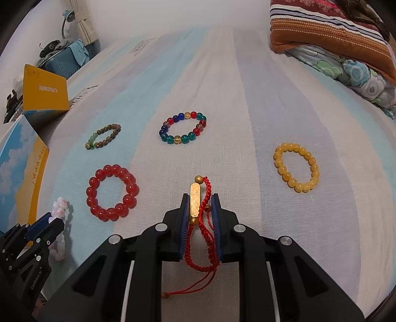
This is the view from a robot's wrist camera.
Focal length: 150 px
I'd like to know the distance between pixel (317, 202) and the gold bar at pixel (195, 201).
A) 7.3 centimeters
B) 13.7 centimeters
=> B)
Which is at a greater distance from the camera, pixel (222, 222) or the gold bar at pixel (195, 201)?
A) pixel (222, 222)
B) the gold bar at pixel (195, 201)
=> B)
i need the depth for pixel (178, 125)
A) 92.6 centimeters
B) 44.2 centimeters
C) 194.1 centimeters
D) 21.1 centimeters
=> D)
